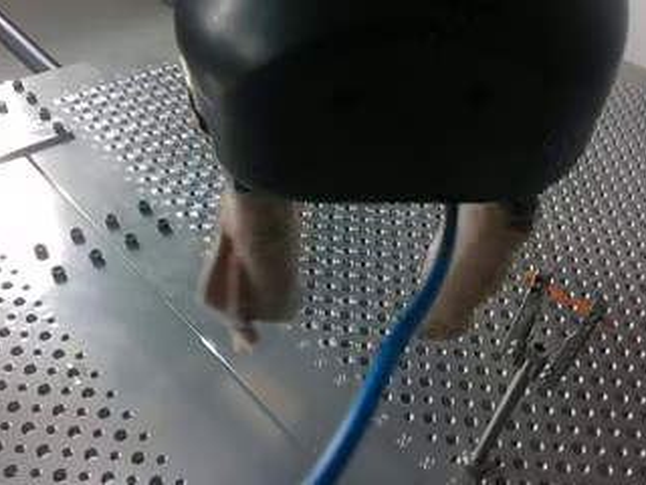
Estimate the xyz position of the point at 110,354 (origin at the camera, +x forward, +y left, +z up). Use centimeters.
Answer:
(42.8, 14.8, -7.8)

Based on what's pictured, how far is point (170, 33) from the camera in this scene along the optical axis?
213.6 cm

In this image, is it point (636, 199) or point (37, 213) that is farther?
point (636, 199)

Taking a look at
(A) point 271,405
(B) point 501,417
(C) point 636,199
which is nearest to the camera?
(B) point 501,417

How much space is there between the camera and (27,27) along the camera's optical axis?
2053 millimetres

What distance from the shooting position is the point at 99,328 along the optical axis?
443 mm

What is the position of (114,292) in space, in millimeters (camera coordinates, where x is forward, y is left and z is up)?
(469, 159, -38)

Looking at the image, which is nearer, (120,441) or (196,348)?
(120,441)

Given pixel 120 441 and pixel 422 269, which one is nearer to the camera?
pixel 120 441

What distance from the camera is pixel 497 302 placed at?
1.623 ft

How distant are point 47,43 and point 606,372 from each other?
2022mm

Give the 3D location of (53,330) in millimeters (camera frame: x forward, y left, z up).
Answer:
(438, 191, -62)

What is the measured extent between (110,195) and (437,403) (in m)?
0.33

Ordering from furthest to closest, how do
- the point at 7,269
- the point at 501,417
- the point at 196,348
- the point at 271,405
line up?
the point at 7,269 → the point at 196,348 → the point at 271,405 → the point at 501,417

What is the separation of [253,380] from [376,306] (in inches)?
4.67

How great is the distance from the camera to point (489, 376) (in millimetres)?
442

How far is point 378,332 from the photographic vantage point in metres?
0.47

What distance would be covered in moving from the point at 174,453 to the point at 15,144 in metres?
0.36

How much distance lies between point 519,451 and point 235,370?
0.20m

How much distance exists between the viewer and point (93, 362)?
0.42 meters

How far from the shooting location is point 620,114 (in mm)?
736

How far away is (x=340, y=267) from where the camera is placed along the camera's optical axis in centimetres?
51.1

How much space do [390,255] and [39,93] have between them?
0.41 m
